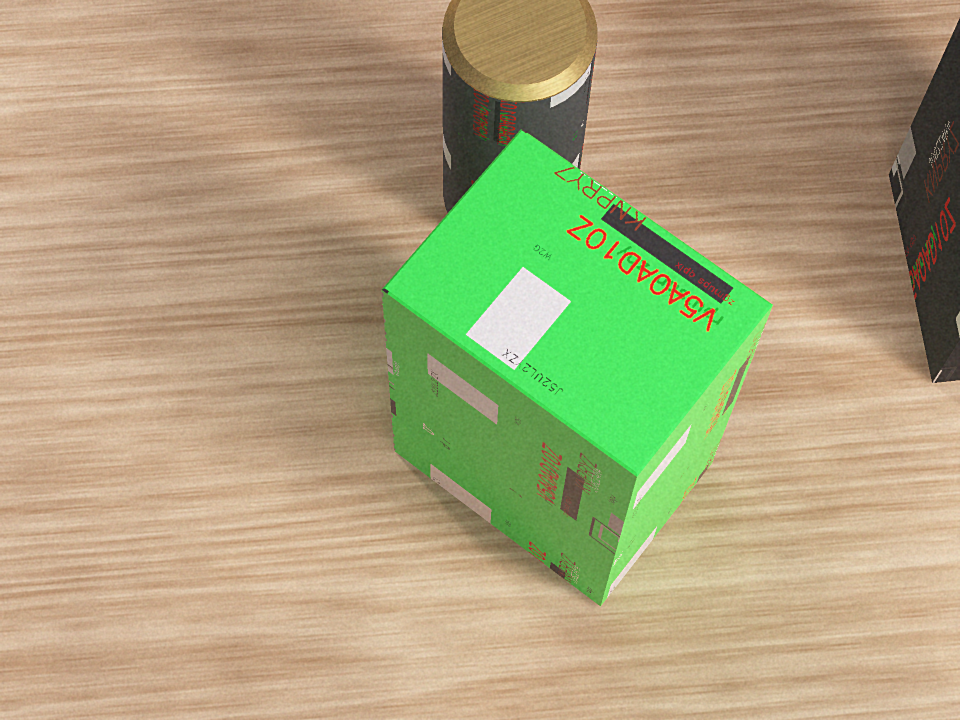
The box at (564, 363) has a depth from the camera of 62.4 cm.
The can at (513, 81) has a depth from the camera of 68.8 cm.
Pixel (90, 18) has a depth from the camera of 84.7 cm.
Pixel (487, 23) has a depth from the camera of 69.5 cm.
